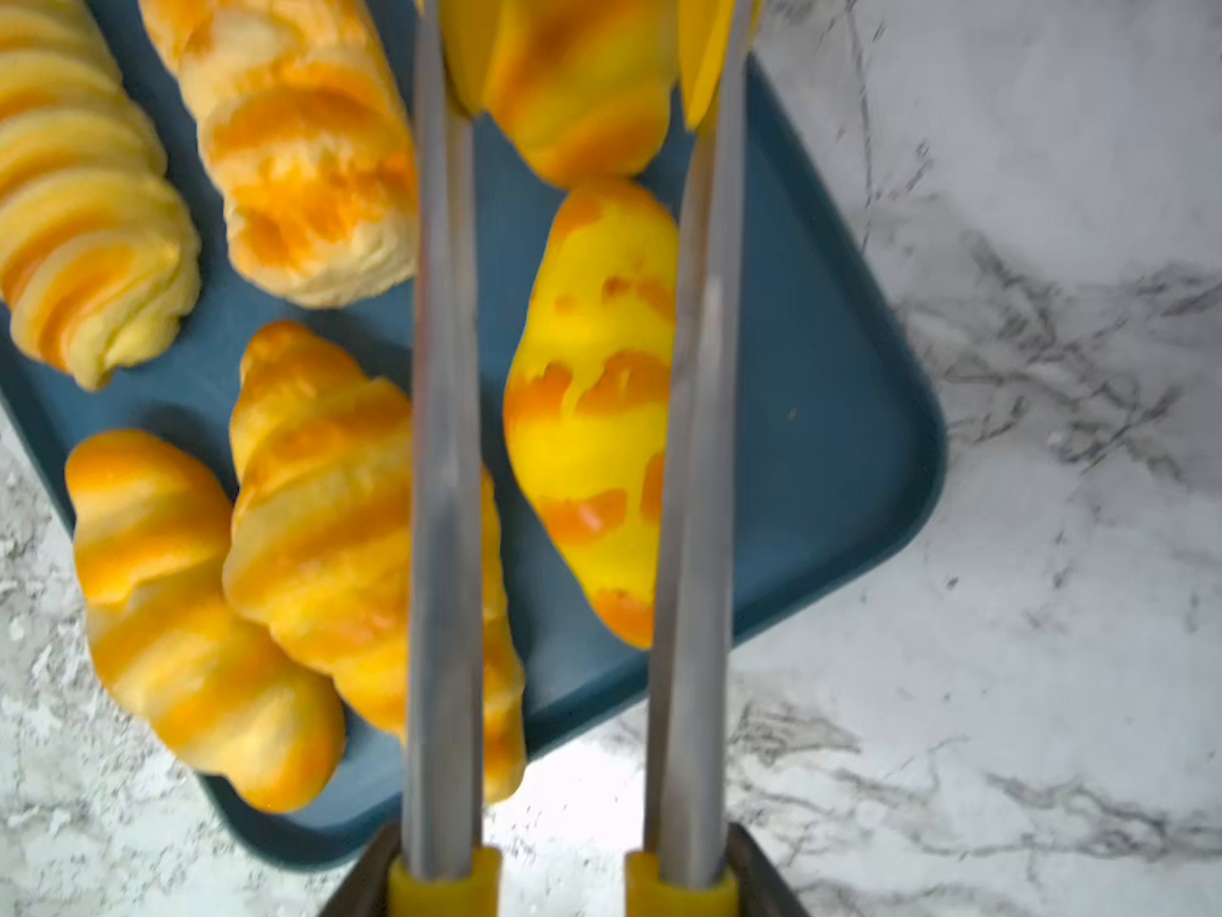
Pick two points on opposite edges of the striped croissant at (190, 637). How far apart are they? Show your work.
Real size ~ 12.8 cm
Edge pixels: (83, 443), (286, 811)
Apparent size = sqrt((286 - 83)**2 + (811 - 443)**2) = 420 px
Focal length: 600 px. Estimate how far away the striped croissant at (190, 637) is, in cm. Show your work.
Distance from the camera = focal length * real size / apparent size = 600 * 12.8 / 420 = 18.3 cm
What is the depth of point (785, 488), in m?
0.196
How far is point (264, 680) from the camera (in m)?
0.187
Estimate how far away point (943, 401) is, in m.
0.190
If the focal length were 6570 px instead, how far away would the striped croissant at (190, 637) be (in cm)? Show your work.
Distance from the camera = focal length * real size / apparent size = 6570 * 12.8 / 420 = 200.2 cm
